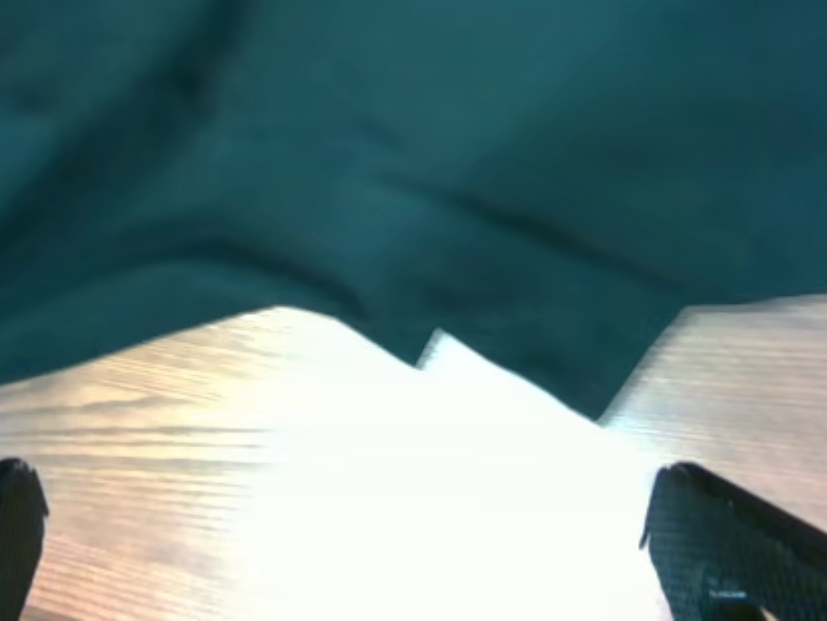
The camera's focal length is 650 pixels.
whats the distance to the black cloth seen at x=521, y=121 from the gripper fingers approx 23.4 cm
